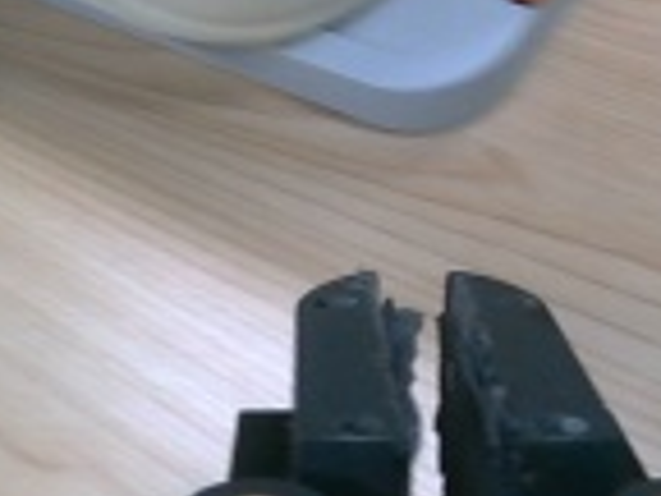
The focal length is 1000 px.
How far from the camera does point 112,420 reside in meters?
0.180

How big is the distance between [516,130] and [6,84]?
118 millimetres

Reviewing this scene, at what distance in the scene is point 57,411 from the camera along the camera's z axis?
0.600 ft

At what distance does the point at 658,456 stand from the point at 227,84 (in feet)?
0.395

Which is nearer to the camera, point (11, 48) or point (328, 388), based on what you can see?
point (328, 388)

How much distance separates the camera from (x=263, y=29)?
0.199 m

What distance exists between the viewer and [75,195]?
8.32 inches

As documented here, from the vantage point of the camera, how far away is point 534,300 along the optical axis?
0.333ft

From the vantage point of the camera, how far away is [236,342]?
0.184m

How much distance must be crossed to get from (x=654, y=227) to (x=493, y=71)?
0.141 feet

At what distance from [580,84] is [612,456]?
140mm

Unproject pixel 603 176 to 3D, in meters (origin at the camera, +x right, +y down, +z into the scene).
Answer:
(0.052, -0.013, 0.191)

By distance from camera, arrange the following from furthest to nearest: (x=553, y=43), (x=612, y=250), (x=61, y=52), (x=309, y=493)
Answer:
(x=61, y=52) > (x=553, y=43) > (x=612, y=250) > (x=309, y=493)

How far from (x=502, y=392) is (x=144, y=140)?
0.149 metres

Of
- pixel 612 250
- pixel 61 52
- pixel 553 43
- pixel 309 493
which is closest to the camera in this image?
pixel 309 493

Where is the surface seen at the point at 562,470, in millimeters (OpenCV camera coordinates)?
(18, 17, 76)

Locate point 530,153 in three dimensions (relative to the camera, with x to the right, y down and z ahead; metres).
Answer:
(0.039, -0.018, 0.197)

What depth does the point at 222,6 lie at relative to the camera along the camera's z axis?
19.3 cm

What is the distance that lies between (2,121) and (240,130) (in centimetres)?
5.7

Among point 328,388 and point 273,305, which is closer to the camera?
point 328,388

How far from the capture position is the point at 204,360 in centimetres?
18.3

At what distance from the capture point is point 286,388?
0.177 metres

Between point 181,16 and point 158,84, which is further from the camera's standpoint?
point 158,84
